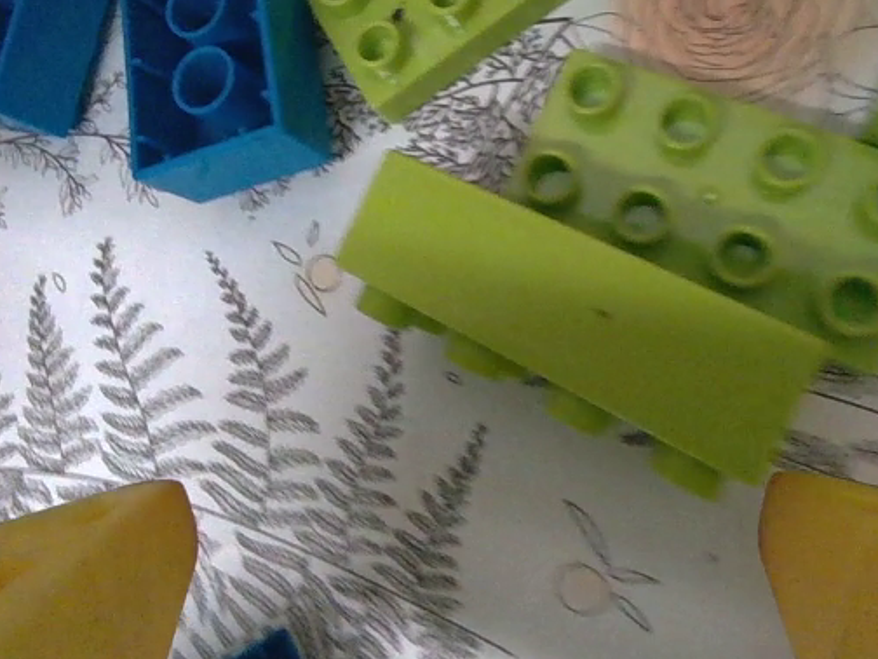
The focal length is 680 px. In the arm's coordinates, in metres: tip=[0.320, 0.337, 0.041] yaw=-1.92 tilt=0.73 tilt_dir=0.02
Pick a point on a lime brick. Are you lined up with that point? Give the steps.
Lime brick: at (640, 307)
Spot straight below the gripper: (521, 494)
Error right in the picture: about 0.024 m
Error up in the picture: about 0.026 m
Picture right, in the arm's axes = (cos(yaw), sin(yaw)) = (cos(-1.92), sin(-1.92)) = (-0.342, -0.940)
Picture up, in the arm's axes = (-sin(yaw), cos(yaw)) = (0.940, -0.342)
Move = error right * picture right + error up * picture up = 0.024 * (-0.342, -0.940) + 0.026 * (0.940, -0.342) = (0.016, -0.031) m
Goal = tip + move = (0.320, 0.337) + (0.016, -0.031) = (0.336, 0.306) m
Length of the move = sqrt(0.016^2 + (-0.031)^2) = 0.035 m
Lined up (within 0.02 m)? 0.035 >= 0.02, so no
